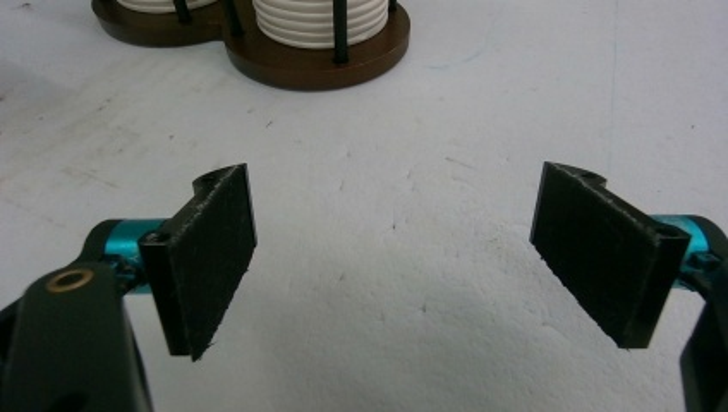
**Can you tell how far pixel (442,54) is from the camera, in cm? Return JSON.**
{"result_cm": 21.3}

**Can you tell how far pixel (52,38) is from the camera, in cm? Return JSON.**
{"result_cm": 22.6}

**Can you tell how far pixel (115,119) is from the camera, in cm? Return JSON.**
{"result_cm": 17.8}

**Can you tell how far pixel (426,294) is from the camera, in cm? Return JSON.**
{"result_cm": 12.1}

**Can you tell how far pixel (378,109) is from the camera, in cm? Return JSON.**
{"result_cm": 18.1}

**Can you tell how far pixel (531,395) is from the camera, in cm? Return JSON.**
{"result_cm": 10.3}

